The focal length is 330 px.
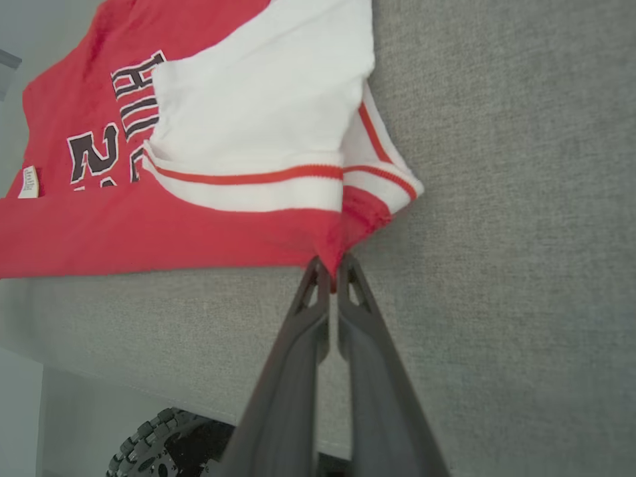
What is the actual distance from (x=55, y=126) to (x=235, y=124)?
257mm

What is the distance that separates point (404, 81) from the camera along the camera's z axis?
13.8cm

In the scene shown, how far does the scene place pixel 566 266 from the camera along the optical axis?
10.7cm

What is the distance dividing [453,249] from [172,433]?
57.0 cm

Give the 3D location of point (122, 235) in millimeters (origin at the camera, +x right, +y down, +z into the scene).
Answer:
(-125, -2, 211)

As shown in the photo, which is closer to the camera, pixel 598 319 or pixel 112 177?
pixel 598 319

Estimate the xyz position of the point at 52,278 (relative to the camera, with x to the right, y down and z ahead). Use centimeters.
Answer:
(-26.3, 4.0, 32.2)

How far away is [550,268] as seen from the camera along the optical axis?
0.360 ft

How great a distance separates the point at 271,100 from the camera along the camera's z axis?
6.02 inches

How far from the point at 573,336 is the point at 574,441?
3.8cm

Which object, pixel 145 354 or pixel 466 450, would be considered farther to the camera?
pixel 145 354

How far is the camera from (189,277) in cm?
20.6

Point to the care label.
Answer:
(27, 182)

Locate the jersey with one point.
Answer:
(160, 225)

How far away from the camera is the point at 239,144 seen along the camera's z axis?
0.159 m

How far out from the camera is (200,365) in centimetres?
20.9

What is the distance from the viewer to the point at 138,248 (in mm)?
208

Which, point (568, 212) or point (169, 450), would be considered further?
point (169, 450)

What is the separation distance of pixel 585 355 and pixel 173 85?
233mm
